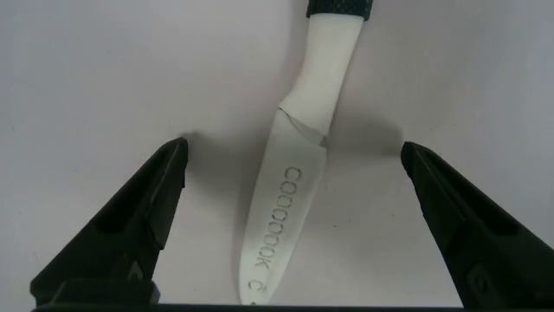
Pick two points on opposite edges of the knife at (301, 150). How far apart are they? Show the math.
Real size ≈ 2.8 cm
Edges: (267, 140), (324, 157)
Size in the image = sqrt((324 - 267)^2 + (157 - 140)^2) = 59 px
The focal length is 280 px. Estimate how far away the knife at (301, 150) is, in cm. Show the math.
Distance from the camera = focal length * real size / size in the image = 280 * 2.8 / 59 = 13.3 cm
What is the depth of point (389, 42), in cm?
12.6
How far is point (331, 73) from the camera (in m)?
0.124
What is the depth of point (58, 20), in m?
0.114
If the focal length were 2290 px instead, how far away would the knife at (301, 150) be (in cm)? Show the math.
Distance from the camera = focal length * real size / size in the image = 2290 * 2.8 / 59 = 108.7 cm
